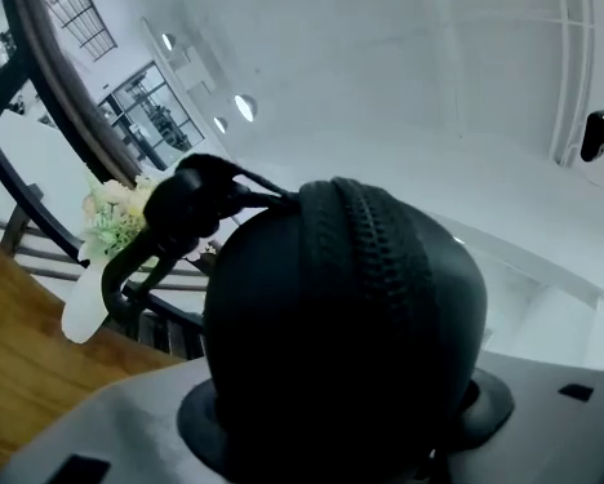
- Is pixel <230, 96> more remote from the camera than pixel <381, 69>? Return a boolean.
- True
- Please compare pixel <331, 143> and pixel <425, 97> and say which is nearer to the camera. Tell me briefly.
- Pixel <425, 97> is in front.
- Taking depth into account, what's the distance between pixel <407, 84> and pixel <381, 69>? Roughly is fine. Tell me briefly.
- Just about 0.4 m.
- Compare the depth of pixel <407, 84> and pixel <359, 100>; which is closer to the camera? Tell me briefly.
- Pixel <407, 84> is in front.
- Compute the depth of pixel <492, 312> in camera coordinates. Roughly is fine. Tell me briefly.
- Roughly 1.8 m from the viewpoint.
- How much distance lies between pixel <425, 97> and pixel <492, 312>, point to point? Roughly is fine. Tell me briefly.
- Approximately 3.0 m.
